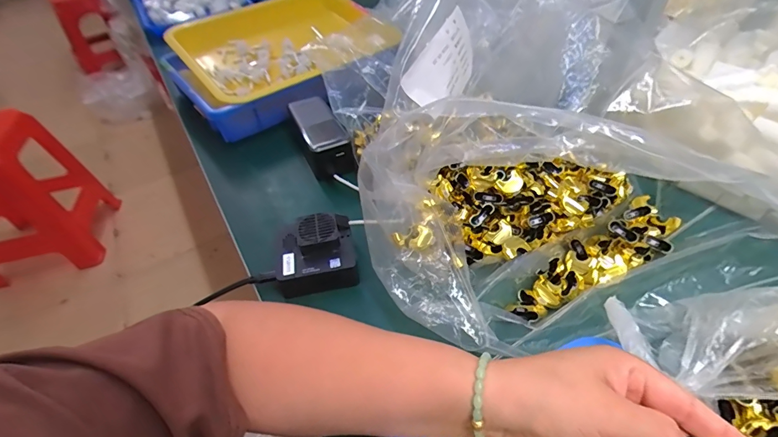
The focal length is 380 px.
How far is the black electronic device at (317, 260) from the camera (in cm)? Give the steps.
Edges: (317, 213), (317, 292)
Physical size ≈ 8.1 cm
Size in the image = 292 − 213 = 79 px
Depth = focal length × physical size ÷ size in the image = 380 × 8.1 ÷ 79 = 39.0 cm
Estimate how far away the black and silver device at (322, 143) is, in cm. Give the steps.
Edges: (312, 97), (339, 175)
Physical size ≈ 11.4 cm
Size in the image = √((339 − 312)² + (175 − 97)²) = 83 px
Depth = focal length × physical size ÷ size in the image = 380 × 11.4 ÷ 83 = 52.2 cm
